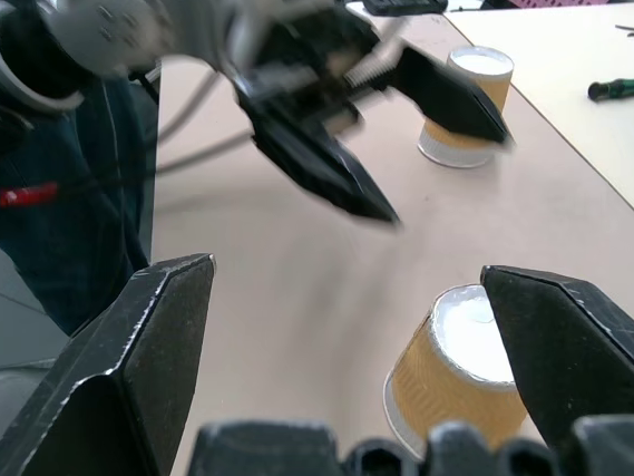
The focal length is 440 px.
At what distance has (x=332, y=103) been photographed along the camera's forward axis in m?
0.230

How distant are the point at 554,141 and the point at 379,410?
1.164ft

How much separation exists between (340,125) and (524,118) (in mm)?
333

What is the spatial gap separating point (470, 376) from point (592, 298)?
115 mm

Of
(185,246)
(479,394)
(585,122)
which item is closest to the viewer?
(479,394)

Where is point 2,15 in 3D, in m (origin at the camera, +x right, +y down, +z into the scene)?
(-0.189, -0.134, 0.267)

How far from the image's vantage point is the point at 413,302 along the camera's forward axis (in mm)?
304

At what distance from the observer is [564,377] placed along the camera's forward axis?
73mm

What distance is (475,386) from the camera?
0.586 ft

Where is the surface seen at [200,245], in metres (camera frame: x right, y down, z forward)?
(-0.088, 0.006, 0.333)

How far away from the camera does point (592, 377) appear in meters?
0.066

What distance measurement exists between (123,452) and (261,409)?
0.198 meters

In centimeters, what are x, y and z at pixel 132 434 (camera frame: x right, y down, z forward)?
(-2.6, 2.8, 6.1)

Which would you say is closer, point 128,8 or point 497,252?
point 128,8

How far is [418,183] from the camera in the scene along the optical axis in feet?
1.296

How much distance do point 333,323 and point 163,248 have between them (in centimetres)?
14.0

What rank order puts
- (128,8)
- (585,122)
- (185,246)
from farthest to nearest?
(585,122), (185,246), (128,8)

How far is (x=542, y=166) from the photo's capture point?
423 mm

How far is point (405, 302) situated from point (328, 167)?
0.142m

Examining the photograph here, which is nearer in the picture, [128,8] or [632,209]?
[128,8]

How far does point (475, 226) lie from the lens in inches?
14.17

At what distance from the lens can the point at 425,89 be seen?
0.245 metres

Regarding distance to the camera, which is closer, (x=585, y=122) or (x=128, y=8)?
(x=128, y=8)
